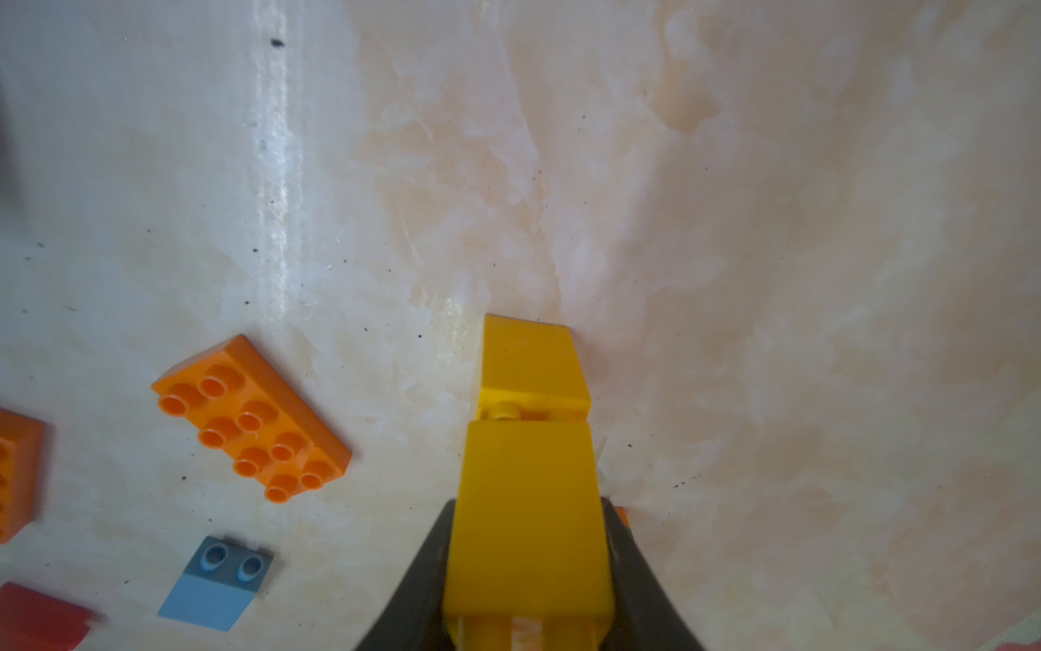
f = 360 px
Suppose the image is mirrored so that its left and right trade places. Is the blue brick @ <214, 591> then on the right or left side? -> right
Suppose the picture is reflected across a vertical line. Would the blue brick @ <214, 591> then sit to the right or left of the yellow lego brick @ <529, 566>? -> right
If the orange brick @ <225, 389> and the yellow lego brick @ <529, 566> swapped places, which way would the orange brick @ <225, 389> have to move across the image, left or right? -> right
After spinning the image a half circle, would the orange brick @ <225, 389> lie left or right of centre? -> right
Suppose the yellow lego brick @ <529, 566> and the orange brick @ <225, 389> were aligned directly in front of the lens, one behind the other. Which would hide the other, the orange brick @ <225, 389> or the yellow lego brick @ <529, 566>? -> the yellow lego brick
